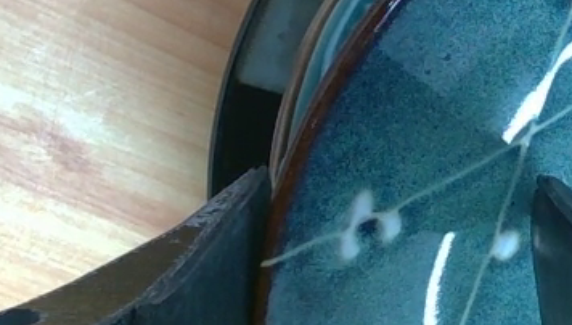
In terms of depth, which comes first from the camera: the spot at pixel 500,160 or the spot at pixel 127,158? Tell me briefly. Pretty sure it's the spot at pixel 500,160.
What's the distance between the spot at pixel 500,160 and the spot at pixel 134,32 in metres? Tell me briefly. Roughly 0.099 meters.
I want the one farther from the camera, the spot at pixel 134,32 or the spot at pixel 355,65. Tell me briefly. The spot at pixel 134,32 sits farther back.
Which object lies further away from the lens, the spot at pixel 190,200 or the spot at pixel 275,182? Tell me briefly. It's the spot at pixel 190,200.
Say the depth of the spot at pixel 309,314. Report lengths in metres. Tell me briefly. The depth is 0.135 meters.
